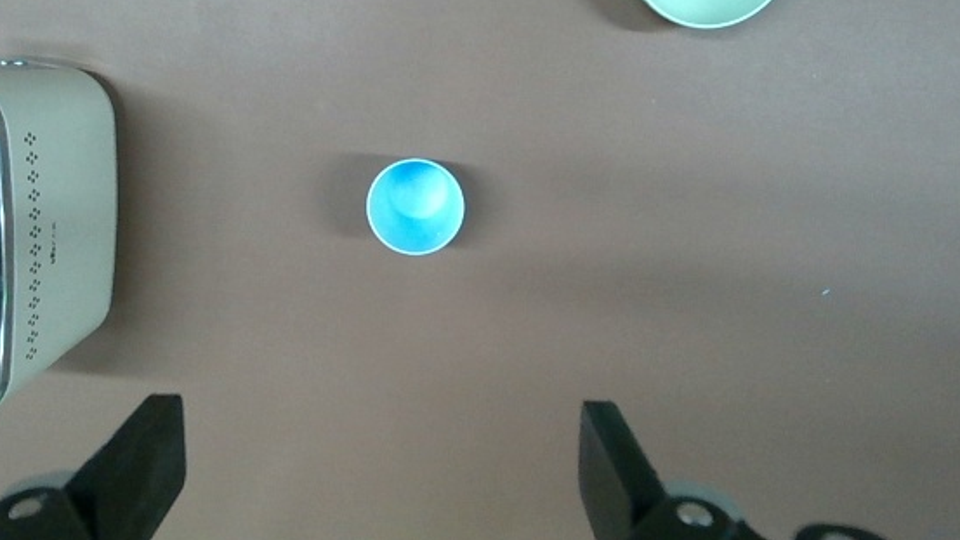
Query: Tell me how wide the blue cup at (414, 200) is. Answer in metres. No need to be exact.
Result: 0.08 m
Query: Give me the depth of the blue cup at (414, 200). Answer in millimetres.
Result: 604 mm
